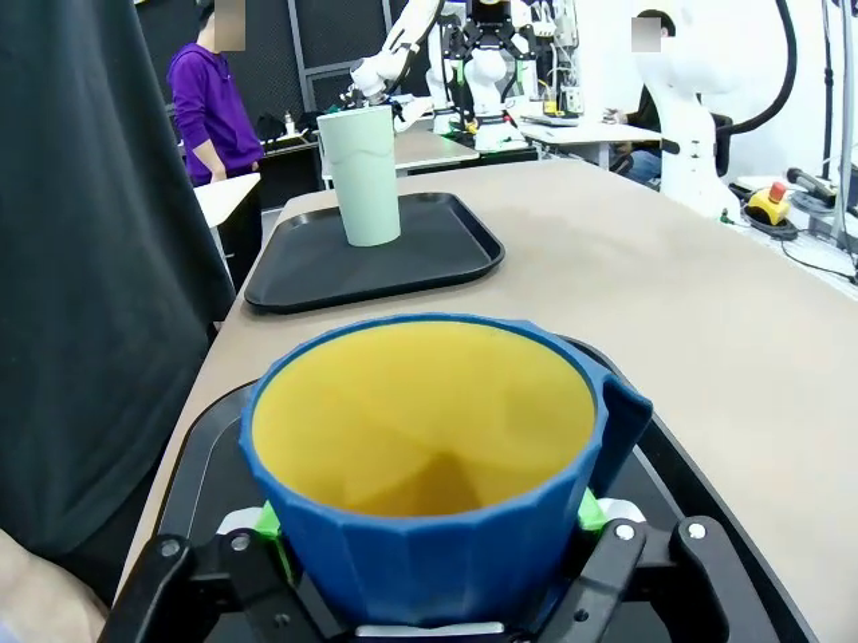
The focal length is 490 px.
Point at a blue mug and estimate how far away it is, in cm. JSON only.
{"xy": [424, 449], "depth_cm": 14.4}
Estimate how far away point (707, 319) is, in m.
0.339
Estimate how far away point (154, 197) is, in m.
0.364
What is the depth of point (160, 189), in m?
0.371
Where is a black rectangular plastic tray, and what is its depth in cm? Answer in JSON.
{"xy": [309, 271], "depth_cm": 51.0}
